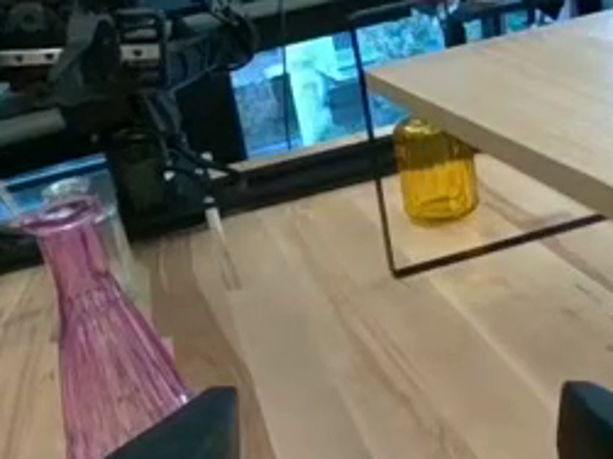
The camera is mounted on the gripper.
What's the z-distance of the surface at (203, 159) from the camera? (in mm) About 786 mm
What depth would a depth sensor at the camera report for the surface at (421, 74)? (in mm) About 451 mm
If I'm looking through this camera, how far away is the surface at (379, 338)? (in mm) About 482 mm
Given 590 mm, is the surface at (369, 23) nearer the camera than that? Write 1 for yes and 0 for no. 0
